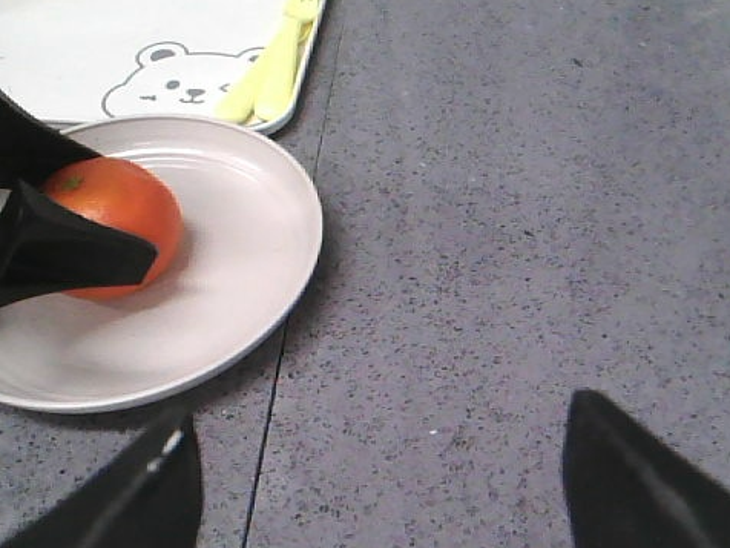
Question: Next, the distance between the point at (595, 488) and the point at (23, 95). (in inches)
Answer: approx 19.6 in

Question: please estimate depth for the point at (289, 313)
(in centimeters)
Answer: The camera is 34.6 cm from the point at (289, 313).

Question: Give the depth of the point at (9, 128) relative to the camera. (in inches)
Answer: Maybe 14.1 in.

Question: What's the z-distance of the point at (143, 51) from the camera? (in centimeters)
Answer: 53.8 cm or so.

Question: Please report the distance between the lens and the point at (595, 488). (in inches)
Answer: I'd estimate 4.0 in.

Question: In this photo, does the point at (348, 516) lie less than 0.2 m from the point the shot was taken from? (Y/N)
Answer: N

